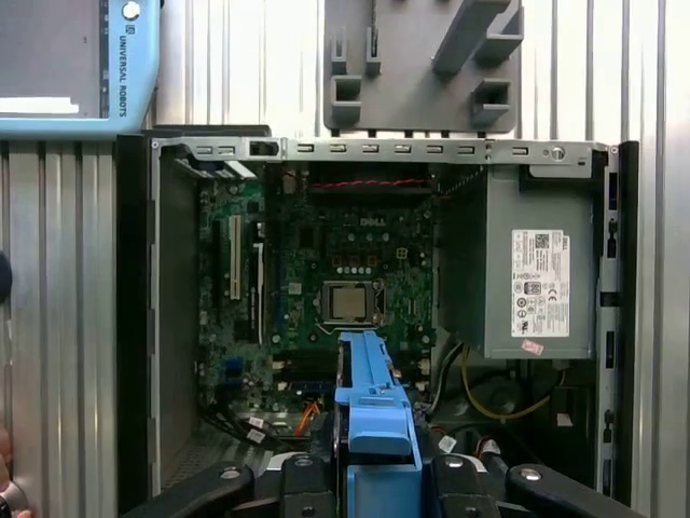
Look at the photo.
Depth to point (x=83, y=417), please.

465 mm

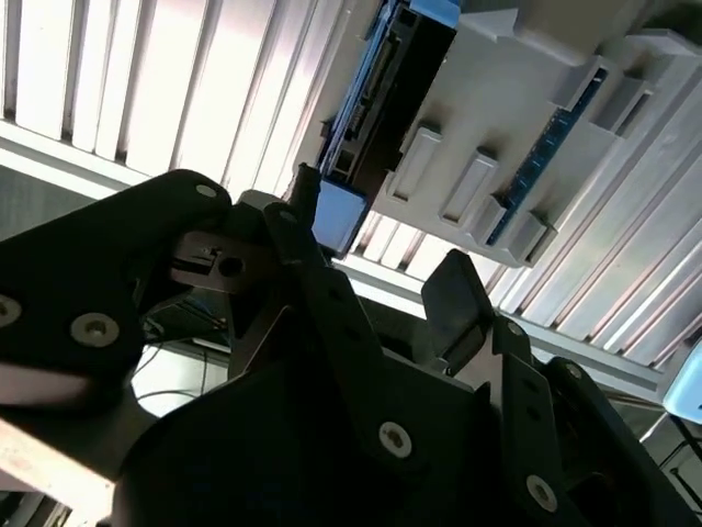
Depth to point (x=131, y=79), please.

301 mm

